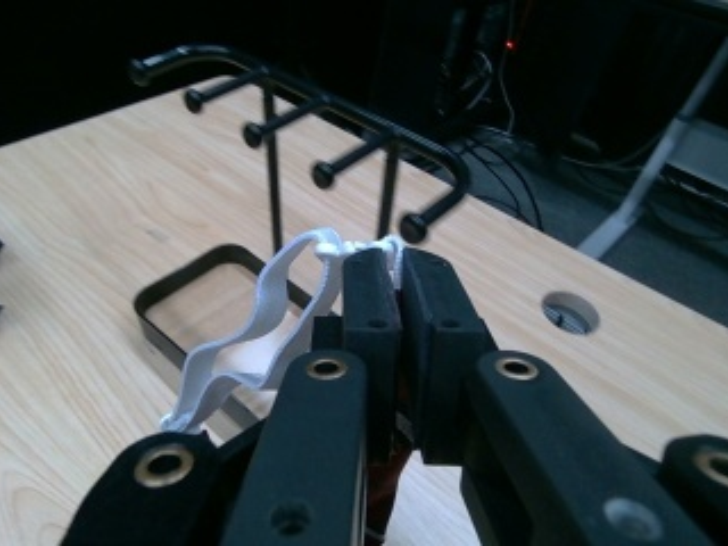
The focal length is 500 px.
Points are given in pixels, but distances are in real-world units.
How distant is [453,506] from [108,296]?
0.29 meters

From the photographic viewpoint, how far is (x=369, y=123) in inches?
9.35

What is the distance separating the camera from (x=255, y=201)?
0.49 metres

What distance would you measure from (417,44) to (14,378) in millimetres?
1484

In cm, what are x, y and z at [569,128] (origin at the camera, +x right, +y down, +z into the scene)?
(61.1, -43.0, 148.2)

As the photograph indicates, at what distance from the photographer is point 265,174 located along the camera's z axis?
20.53 inches

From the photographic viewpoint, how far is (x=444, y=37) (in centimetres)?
147.2

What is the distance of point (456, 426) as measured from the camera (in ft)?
0.27

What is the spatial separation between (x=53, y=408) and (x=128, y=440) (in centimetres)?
5.7

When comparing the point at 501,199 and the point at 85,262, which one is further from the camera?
the point at 501,199

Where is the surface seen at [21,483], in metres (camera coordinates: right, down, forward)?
(-0.197, 0.121, 0.276)

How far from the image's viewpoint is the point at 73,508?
0.27 meters

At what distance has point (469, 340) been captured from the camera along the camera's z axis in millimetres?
79

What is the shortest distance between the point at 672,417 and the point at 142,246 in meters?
0.44

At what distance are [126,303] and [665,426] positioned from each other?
0.41 metres

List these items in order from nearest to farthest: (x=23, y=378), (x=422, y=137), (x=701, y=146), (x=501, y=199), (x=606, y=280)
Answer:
(x=422, y=137), (x=23, y=378), (x=606, y=280), (x=701, y=146), (x=501, y=199)

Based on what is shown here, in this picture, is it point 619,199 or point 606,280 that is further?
point 619,199

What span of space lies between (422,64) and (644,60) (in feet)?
2.55

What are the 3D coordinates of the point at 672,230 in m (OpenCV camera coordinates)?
(1.015, -0.139, 1.646)

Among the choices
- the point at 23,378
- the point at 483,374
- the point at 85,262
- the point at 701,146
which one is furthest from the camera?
the point at 701,146

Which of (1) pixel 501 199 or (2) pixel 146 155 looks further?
(1) pixel 501 199

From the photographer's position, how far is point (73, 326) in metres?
0.36

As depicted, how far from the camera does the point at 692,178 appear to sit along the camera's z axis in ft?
5.80
